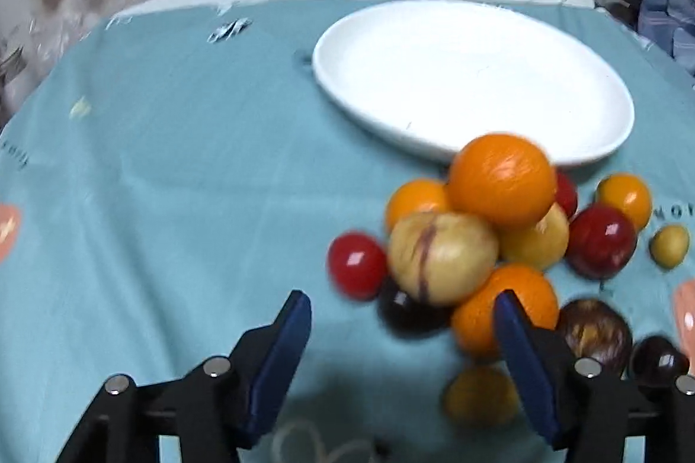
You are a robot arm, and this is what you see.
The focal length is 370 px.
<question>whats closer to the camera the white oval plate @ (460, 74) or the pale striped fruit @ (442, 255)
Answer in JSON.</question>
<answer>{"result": "pale striped fruit"}</answer>
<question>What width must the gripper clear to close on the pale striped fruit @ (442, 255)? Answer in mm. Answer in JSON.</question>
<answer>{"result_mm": 39}</answer>
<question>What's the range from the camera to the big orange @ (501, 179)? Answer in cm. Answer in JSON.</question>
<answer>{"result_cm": 13.3}</answer>
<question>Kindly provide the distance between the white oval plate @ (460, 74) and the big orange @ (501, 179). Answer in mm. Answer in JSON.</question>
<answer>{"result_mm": 188}</answer>
